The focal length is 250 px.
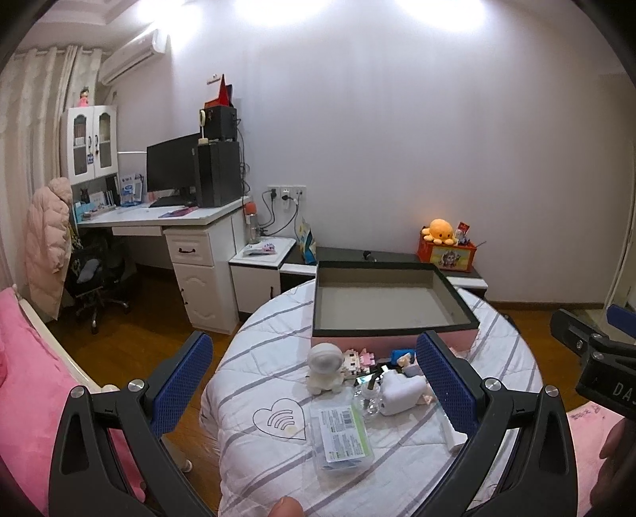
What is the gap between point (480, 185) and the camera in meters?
1.225

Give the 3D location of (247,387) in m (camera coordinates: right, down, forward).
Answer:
(-0.089, 0.173, 0.298)

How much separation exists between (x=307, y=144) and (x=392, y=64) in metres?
0.751

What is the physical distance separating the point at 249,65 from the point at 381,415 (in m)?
1.803

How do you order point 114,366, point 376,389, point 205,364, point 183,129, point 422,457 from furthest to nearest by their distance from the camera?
point 183,129, point 114,366, point 376,389, point 422,457, point 205,364

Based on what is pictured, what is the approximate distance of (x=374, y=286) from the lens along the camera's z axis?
1.784 ft

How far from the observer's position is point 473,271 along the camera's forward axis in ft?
4.138

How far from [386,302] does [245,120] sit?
4.676ft

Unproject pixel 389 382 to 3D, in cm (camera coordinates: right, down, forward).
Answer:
(9.7, 15.1, 27.1)

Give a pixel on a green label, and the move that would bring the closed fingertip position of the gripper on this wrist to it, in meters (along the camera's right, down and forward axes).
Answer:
[342, 436], offset (0.032, 0.150, 0.082)

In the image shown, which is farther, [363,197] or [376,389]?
[363,197]

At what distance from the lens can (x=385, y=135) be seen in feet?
4.080

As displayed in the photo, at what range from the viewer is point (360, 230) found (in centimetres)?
150.1

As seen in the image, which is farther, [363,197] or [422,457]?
[363,197]

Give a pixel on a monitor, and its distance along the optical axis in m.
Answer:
[171, 167], 1.375 m

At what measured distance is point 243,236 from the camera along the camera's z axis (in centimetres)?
147.6

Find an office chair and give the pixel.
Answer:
(95, 278)

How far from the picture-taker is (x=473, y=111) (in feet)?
3.429

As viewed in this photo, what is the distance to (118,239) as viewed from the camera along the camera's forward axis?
163.4 cm

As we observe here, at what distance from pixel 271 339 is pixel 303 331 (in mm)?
59
